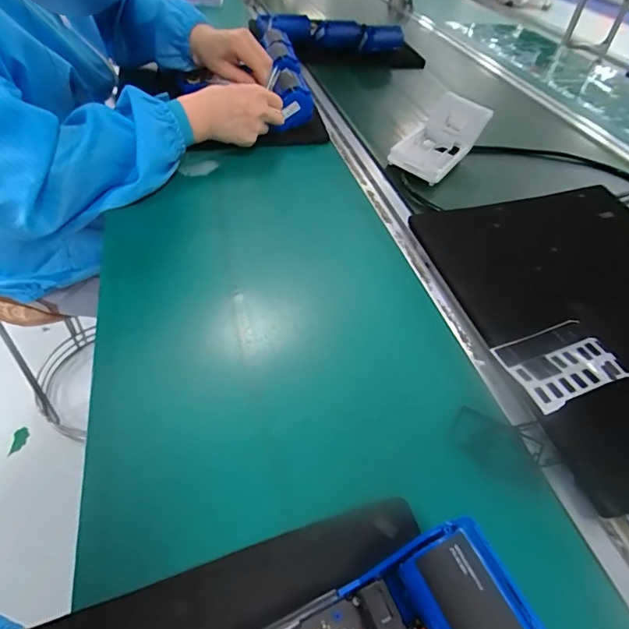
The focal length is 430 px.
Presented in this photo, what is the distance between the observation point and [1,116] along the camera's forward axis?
0.39m

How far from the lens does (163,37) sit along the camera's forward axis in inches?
24.82

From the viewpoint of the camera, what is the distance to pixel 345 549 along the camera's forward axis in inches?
10.09

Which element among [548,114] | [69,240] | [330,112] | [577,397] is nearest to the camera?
[577,397]

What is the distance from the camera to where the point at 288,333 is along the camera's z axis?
0.48m

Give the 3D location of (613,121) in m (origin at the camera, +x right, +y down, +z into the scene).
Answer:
(0.547, -0.353, 0.787)

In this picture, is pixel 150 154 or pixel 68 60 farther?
pixel 68 60

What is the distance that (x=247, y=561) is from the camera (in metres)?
0.25

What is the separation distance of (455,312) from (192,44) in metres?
0.54

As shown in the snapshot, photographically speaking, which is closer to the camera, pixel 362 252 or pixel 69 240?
pixel 362 252

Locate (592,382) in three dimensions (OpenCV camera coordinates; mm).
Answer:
(215, 52, 337)

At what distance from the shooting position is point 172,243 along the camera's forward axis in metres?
0.48

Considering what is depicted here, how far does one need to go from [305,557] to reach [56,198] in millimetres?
427

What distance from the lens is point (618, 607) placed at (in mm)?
257

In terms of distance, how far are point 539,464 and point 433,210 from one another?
0.30m

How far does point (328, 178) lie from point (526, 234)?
24.6 centimetres

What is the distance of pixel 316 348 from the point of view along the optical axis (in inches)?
18.62

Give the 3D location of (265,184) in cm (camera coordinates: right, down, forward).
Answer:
(-6.3, -16.8, 55.5)

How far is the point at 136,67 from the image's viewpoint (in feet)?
2.46

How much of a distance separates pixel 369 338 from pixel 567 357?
0.579 ft

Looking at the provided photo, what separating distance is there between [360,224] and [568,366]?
10.19 inches

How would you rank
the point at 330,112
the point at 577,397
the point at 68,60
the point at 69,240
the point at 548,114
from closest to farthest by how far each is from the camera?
1. the point at 577,397
2. the point at 68,60
3. the point at 69,240
4. the point at 330,112
5. the point at 548,114
